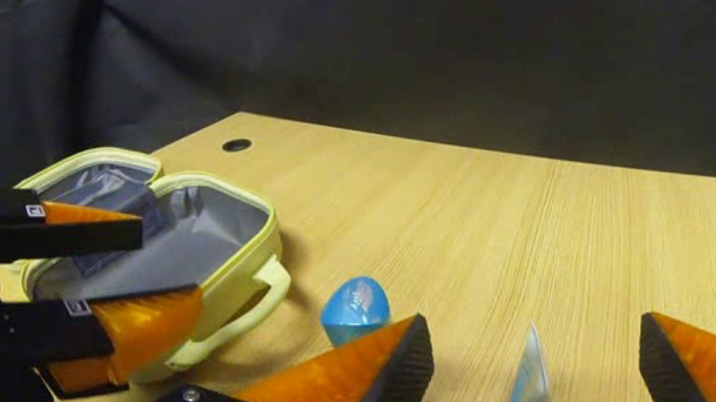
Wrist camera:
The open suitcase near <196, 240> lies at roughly 51.3 centimeters from the camera.
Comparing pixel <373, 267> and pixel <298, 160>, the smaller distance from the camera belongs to pixel <373, 267>.
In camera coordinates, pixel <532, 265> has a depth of 41.9 centimeters.
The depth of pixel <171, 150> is 78.5 centimeters.
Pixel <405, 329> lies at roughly 15.4 centimeters from the camera.
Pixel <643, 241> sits 40.7 centimeters from the camera.
